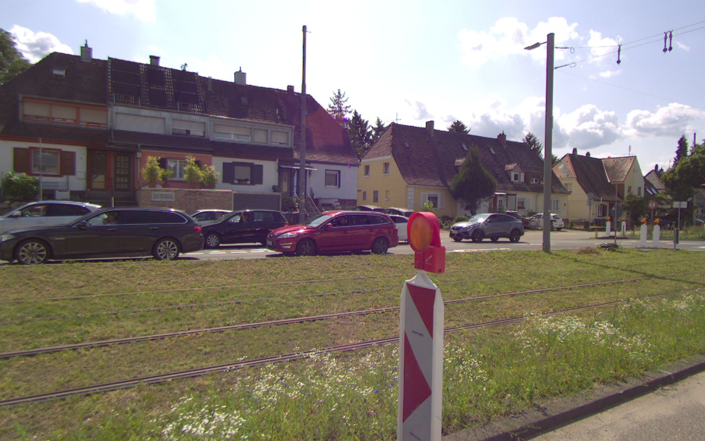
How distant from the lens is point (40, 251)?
10305 mm

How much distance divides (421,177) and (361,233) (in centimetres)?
2503

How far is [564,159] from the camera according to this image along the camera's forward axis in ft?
186

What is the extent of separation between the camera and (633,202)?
52.7m

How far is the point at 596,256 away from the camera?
16.2 meters

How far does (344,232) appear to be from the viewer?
14455 millimetres

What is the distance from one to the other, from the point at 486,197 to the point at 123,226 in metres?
37.5

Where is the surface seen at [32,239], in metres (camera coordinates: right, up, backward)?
(-7.59, -0.44, -10.24)

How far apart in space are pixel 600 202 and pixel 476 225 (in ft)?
132

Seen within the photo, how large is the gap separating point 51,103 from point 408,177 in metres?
26.0

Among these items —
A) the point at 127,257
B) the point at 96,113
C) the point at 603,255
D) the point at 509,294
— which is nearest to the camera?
the point at 509,294

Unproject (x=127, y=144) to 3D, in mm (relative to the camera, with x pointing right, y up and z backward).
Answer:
(-13813, 4525, -26449)

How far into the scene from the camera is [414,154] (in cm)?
4063

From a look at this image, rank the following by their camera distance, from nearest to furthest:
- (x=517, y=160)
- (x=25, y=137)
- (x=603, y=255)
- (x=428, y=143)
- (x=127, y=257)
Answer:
(x=127, y=257), (x=603, y=255), (x=25, y=137), (x=428, y=143), (x=517, y=160)

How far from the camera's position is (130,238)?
11328mm

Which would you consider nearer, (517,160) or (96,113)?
(96,113)

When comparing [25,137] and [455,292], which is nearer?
[455,292]

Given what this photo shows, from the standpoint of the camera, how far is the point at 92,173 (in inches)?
1021

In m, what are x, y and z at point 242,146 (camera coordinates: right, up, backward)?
(-7.80, 5.07, -30.55)

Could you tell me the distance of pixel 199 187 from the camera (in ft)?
78.1

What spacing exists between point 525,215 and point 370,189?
14.8 metres

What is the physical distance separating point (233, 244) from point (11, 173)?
13.5 metres

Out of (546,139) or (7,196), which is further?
(7,196)
